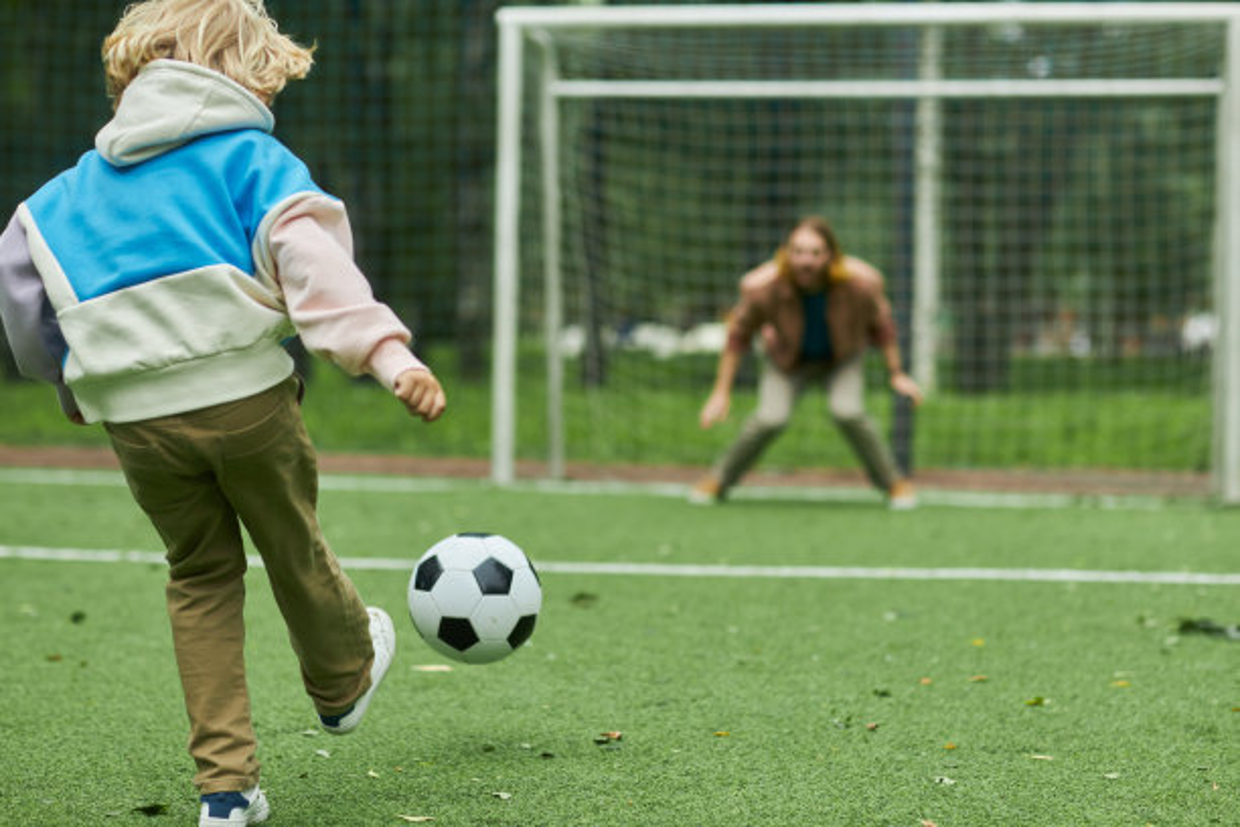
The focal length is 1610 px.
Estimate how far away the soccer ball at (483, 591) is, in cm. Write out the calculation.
Endpoints: (406, 598), (542, 598)
True size ≈ 29.1 cm
Size in pixels = 542 - 406 = 136 px
Depth = focal length · true size / size in pixels = 1610 · 29.1 / 136 = 344.5 cm
